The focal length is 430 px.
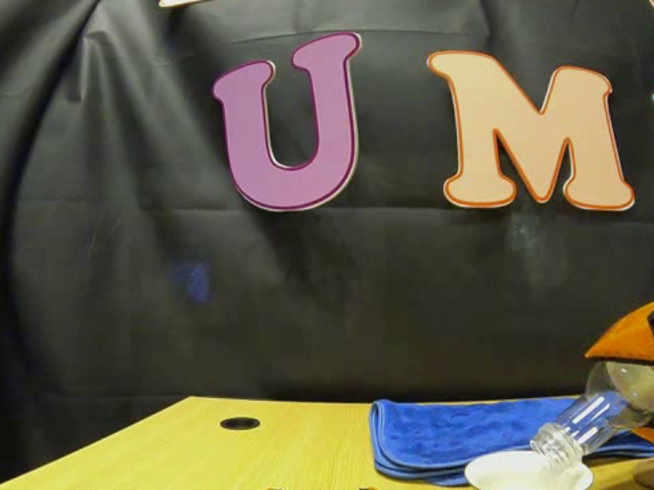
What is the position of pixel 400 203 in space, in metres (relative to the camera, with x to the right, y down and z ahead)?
(0.111, -0.075, 0.643)

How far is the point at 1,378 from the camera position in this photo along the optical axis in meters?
0.528

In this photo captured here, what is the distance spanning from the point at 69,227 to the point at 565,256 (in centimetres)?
79.7

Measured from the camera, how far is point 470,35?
665mm

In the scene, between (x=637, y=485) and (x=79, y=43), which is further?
(x=79, y=43)

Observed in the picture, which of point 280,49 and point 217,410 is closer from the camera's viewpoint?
point 217,410

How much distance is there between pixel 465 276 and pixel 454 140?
0.244 metres

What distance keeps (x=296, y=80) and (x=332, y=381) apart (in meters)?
0.568

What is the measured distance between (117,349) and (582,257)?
788 millimetres

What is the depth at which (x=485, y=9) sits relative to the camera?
2.206 ft

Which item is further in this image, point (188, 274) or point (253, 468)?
point (188, 274)

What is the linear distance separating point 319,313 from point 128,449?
1.187ft

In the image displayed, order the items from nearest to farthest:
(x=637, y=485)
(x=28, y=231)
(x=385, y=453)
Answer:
(x=637, y=485) < (x=385, y=453) < (x=28, y=231)

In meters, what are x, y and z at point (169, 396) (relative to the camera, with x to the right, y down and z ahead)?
(-0.272, 0.286, 0.649)

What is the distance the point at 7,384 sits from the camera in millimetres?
536

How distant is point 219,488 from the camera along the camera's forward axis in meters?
0.302

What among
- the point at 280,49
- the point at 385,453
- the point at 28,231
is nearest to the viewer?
the point at 385,453

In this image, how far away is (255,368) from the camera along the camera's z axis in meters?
0.652

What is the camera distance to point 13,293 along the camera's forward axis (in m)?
0.540

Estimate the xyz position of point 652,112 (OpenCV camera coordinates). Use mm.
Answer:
(604, -318, 598)

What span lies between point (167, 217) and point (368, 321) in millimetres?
390

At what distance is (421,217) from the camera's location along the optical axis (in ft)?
2.090

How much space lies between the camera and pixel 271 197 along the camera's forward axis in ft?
2.187
